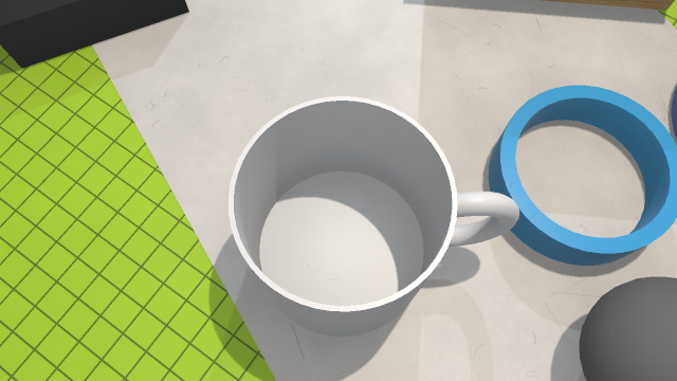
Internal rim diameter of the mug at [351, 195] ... 8.4cm
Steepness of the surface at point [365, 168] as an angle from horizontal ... 89 deg
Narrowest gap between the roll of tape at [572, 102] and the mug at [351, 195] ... 1.6cm
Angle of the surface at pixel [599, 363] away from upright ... 13 deg
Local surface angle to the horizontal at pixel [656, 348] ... 36 deg
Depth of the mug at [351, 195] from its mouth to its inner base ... 7.3cm
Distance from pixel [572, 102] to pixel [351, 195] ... 12.7cm
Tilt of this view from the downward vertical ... 21 deg
